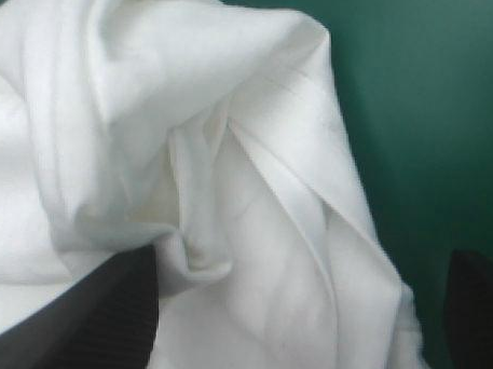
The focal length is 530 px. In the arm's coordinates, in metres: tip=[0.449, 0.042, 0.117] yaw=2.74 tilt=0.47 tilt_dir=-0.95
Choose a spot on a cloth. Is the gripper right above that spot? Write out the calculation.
Cloth: pixel (132, 111)
Where the gripper would land: (316, 272)
Error right in the picture ≈ -0.031 m
Error up in the picture ≈ 0.039 m
Picture right, in the arm's axes = (cos(yaw), sin(yaw)) = (cos(2.74), sin(2.74)) = (-0.920, 0.391)
Picture up, in the arm's axes = (-sin(yaw), cos(yaw)) = (-0.391, -0.920)
Move = error right × picture right + error up × picture up = -0.031 × (-0.920, 0.391) + 0.039 × (-0.391, -0.920) = (0.013, -0.048) m
New position = tip + move = (0.449, 0.042) + (0.013, -0.048) = (0.462, -0.006) m
Distance to move = √(0.013² + (-0.048)²) = 0.050 m
Lined up (within 0.02 m)? 0.050 ≥ 0.02, so no
